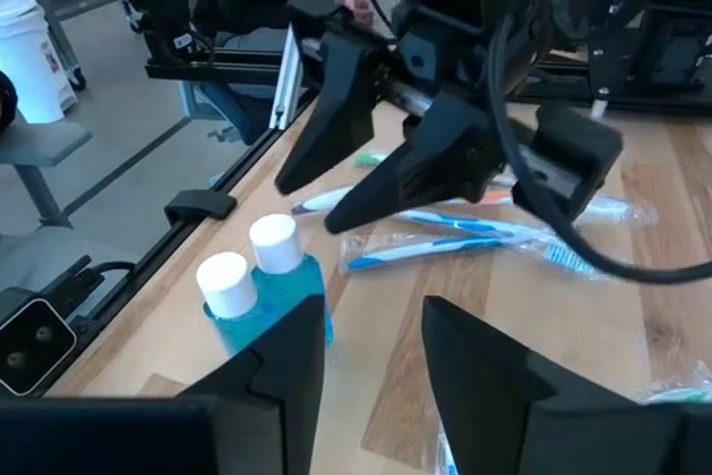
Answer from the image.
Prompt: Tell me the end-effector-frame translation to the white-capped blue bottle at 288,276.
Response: 0.033m to the left / 0.034m down / 0.092m forward

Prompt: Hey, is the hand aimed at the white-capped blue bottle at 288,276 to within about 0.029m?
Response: no

